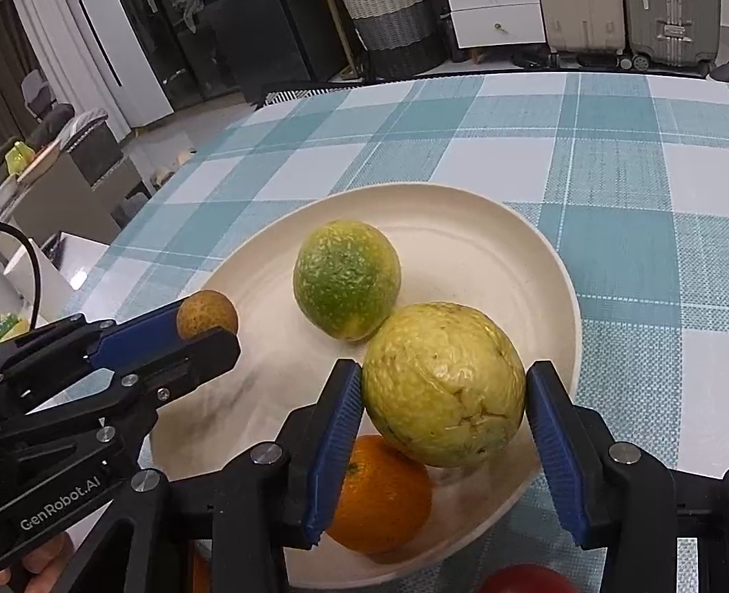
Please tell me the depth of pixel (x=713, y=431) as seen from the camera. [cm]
10.8 centimeters
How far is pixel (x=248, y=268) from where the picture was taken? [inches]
9.4 inches
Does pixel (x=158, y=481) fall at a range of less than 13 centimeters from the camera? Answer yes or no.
yes
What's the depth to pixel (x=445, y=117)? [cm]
31.6 centimeters
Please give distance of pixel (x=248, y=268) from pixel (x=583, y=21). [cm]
146.7 centimeters
